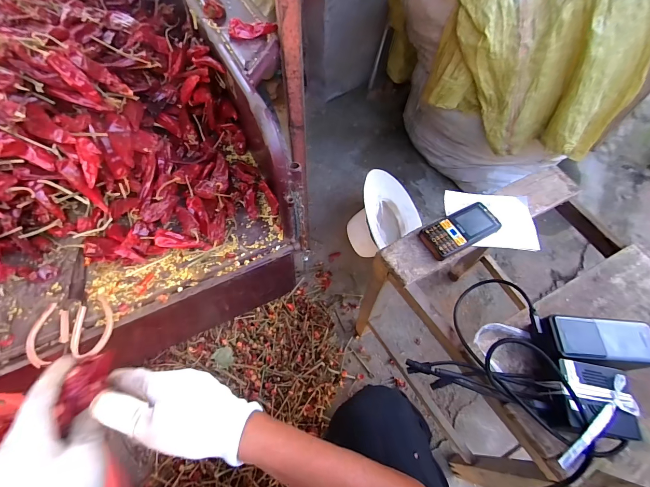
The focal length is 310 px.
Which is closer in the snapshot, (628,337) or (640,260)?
(628,337)

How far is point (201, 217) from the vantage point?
0.54 meters

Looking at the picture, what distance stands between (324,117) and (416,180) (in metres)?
0.49

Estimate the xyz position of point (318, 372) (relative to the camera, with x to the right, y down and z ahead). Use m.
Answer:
(-0.016, 0.311, 0.738)

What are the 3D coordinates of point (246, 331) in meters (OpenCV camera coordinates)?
(-0.189, 0.214, 0.741)

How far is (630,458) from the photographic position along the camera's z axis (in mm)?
351

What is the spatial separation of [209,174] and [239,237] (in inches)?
5.49

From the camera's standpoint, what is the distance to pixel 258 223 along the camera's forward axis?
21.81 inches

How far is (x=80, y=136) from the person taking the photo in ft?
1.56

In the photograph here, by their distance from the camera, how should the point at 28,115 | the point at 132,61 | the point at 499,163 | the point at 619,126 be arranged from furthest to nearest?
the point at 619,126
the point at 499,163
the point at 132,61
the point at 28,115

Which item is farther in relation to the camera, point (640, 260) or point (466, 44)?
point (466, 44)

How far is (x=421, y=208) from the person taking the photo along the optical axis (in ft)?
3.57

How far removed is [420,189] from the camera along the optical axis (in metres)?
1.10

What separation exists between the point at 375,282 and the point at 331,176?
0.67 metres

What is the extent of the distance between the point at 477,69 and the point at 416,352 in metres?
0.71

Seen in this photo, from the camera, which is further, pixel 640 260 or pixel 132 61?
pixel 132 61

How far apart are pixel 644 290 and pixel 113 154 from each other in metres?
0.84

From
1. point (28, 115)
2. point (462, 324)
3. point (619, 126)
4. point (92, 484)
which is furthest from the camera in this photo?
point (619, 126)

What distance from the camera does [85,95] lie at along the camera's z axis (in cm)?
48.2

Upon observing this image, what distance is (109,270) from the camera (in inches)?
19.58

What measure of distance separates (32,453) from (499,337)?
508mm

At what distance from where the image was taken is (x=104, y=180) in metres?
0.52

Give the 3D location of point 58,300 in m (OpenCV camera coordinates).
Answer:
(-0.410, 0.089, 0.473)
